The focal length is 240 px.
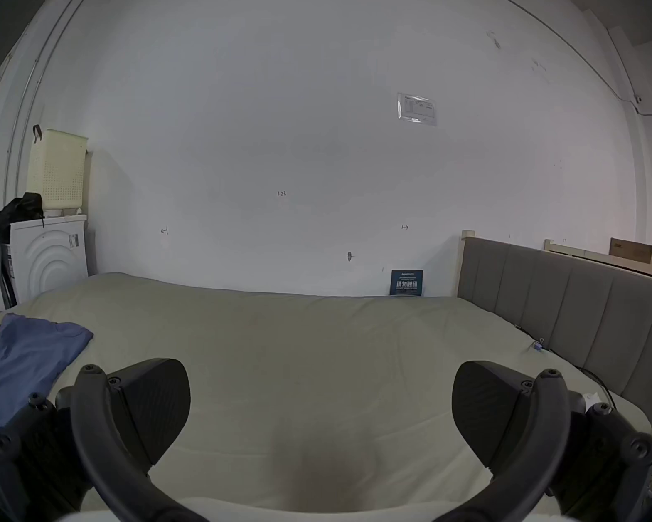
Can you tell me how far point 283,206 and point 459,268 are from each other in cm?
94.2

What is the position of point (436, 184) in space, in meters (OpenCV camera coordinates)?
(0.575, -0.389, 1.096)

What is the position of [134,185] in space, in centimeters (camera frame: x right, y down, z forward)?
(-107.7, -40.4, 99.6)

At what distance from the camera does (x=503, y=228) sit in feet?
3.81

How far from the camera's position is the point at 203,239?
1.08m

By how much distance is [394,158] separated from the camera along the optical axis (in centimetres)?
106.2

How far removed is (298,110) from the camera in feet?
3.23

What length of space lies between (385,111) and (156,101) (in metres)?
1.28

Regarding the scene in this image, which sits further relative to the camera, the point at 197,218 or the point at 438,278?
the point at 438,278

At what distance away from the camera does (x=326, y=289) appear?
1160mm

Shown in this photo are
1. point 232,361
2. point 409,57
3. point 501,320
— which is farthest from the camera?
point 409,57

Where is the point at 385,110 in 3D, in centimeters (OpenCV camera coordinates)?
(30.1, -75.4, 100.9)

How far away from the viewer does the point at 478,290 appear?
2.991 ft

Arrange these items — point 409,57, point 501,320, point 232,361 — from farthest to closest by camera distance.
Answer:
1. point 409,57
2. point 501,320
3. point 232,361

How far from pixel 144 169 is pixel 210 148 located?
1.427ft

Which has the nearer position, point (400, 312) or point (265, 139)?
point (400, 312)

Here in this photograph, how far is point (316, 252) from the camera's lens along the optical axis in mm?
1126

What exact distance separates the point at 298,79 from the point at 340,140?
0.40m

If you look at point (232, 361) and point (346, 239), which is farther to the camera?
point (346, 239)

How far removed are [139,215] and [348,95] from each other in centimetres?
129.0

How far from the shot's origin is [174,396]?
6.8 centimetres

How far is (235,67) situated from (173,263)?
3.609 feet

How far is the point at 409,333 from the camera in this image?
72.0cm
